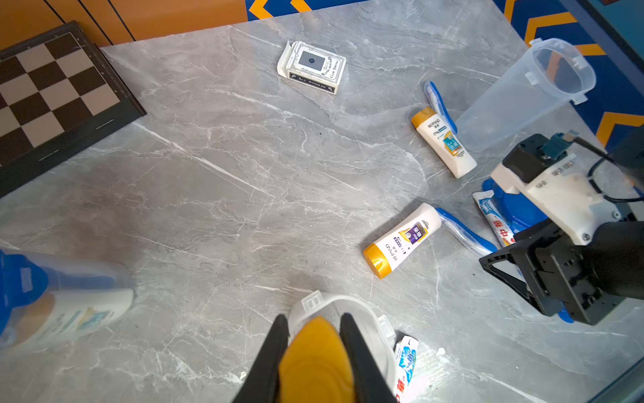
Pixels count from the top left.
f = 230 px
> What depth would a depth sensor at the camera report for point 376,314 (centimeters)? A rough figure will do. Number only.
30
> What depth would a depth sensor at the camera report for point 418,202 (centimeters)? A rough figure will do. Number only.
35
> What depth would a depth sensor at the camera report for point 306,80 (centimeters)? A rough figure will do. Number only.
38
> What depth would a depth sensor at the camera report for point 494,139 (centimeters)? A rough figure will do. Number only.
36
> What depth would a depth sensor at the camera report for point 135,65 (centimeters)? A rough figure will do. Number only.
36
> What depth would a depth sensor at the camera report for point 199,80 (centimeters)? A rough figure will do. Number only.
37
> How far do you reckon point 135,65 is from point 418,202 (centimeters)? A rough figure will do. Number only.
50
> what is distance of point 245,322 to the camera
Answer in centimeters. A rough figure will do. Number only.
28
